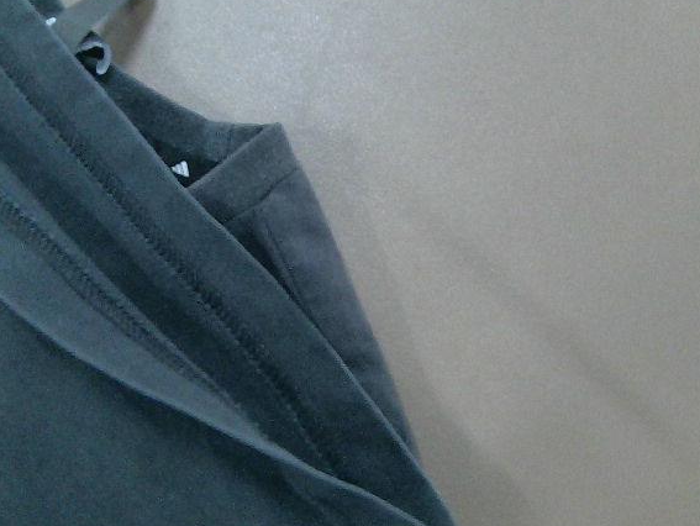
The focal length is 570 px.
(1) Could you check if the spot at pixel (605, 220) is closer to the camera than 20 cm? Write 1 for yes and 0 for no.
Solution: 1
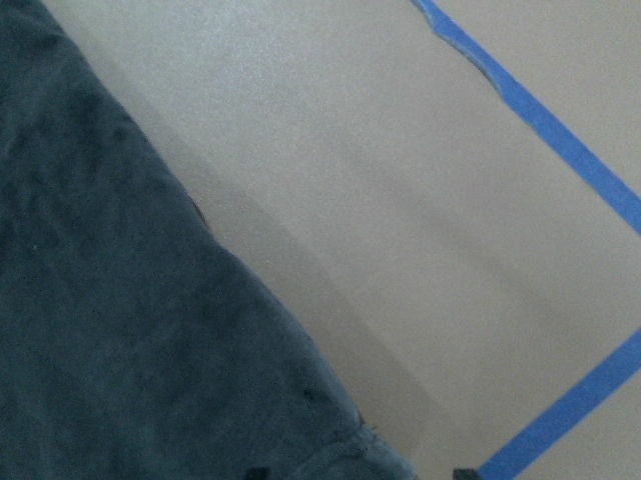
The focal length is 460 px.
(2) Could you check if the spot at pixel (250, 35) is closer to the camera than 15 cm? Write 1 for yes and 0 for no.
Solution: 0
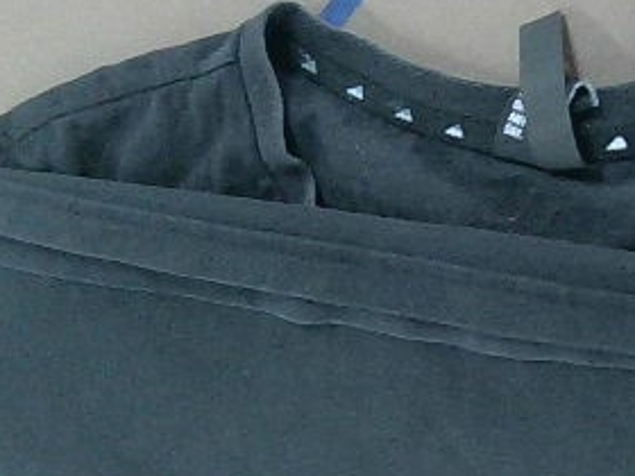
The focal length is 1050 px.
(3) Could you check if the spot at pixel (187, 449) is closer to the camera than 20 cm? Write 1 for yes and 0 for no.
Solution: 0
